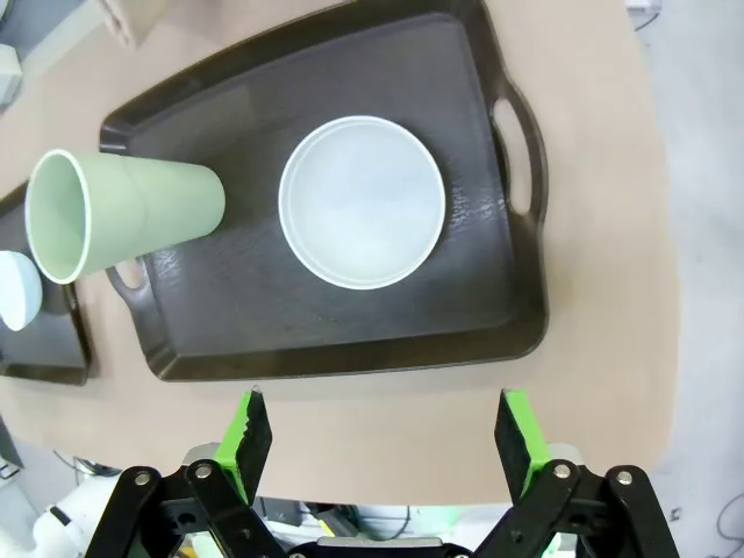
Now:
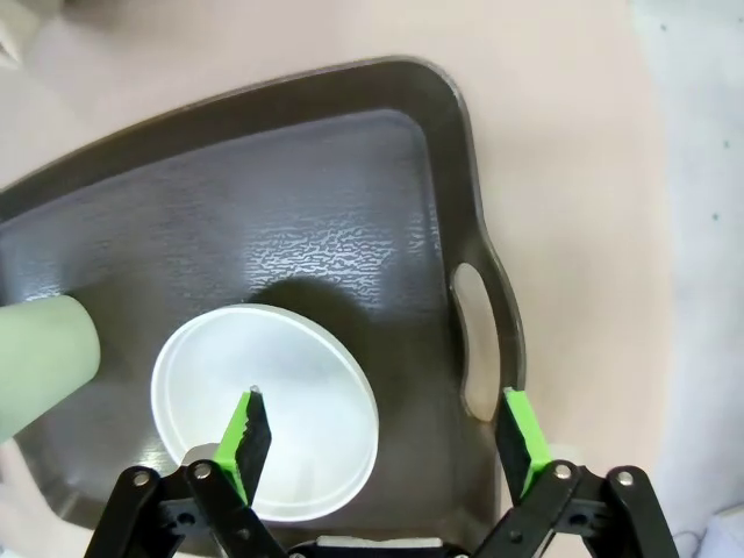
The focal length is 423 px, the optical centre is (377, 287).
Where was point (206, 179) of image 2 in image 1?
[314, 66]
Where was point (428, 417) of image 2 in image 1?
[483, 221]
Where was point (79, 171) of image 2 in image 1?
[214, 71]
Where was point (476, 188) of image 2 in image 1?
[496, 46]
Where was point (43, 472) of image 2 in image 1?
[150, 337]
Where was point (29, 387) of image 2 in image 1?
[171, 208]
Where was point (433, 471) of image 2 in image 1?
[490, 271]
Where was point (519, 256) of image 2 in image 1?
[536, 97]
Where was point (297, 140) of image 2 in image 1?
[377, 35]
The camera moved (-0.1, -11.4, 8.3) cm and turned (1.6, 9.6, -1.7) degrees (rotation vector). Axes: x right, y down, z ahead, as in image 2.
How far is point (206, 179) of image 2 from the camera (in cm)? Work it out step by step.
Same point in image 1: (314, 66)
Lens distortion: too large to triangulate
Depth: about 21.9 cm
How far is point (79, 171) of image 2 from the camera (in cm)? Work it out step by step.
Same point in image 1: (214, 71)
Lens distortion: too large to triangulate
Depth: about 21.4 cm
